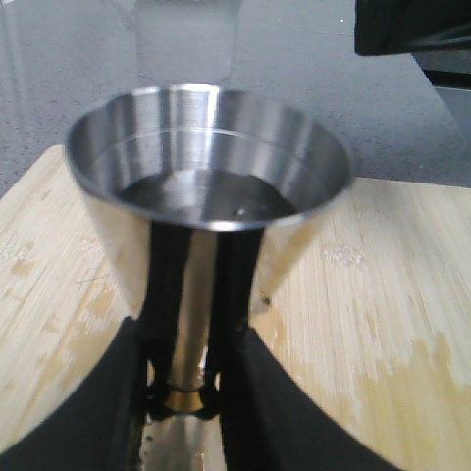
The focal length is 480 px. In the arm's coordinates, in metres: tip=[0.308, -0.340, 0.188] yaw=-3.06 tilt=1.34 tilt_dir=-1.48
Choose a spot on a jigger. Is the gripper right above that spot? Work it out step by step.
Jigger: pixel (207, 187)
Where the gripper would land: (186, 420)
Offset right in the image: about 0.004 m
Offset up in the image: about 0.012 m
Image right, in the arm's axes = (cos(yaw), sin(yaw)) = (cos(-3.06), sin(-3.06)) = (-0.997, -0.082)
Image up, in the arm's axes = (-sin(yaw), cos(yaw)) = (0.082, -0.997)
Move = offset right * image right + offset up * image up = 0.004 * (-0.997, -0.082) + 0.012 * (0.082, -0.997) = (-0.003, -0.012) m
New position = tip + move = (0.308, -0.340) + (-0.003, -0.012) = (0.305, -0.352) m
Length of the move = sqrt((-0.003)^2 + (-0.012)^2) = 0.012 m
Lined up (within 0.02 m)? 0.012 < 0.02, so yes
